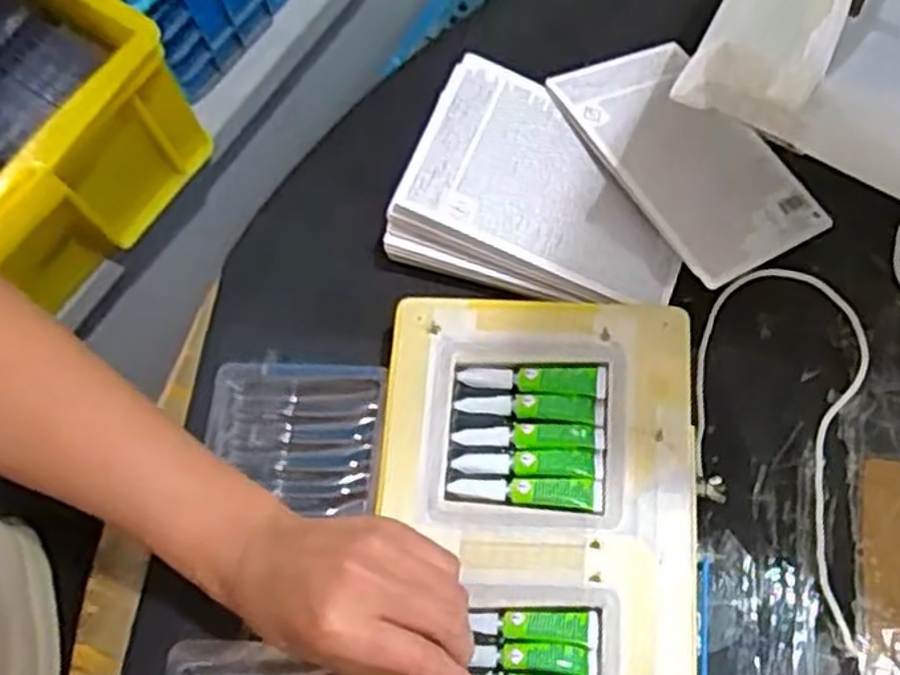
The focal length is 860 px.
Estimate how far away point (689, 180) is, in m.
0.532
